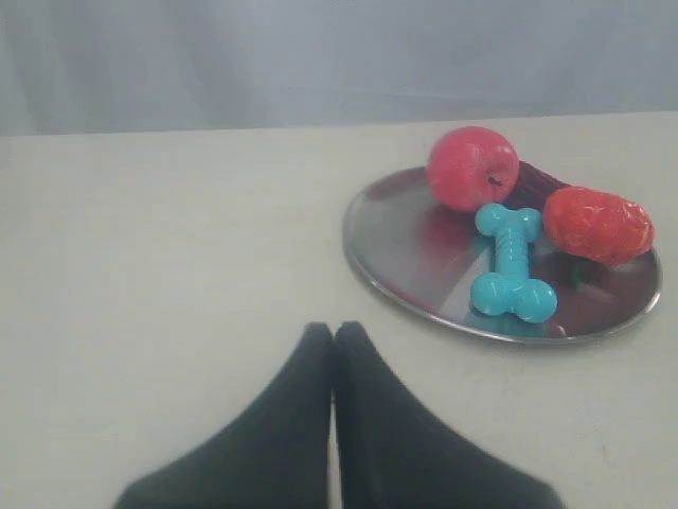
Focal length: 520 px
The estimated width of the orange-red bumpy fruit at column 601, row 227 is 0.05 metres.
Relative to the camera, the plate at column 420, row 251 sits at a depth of 0.42 metres.
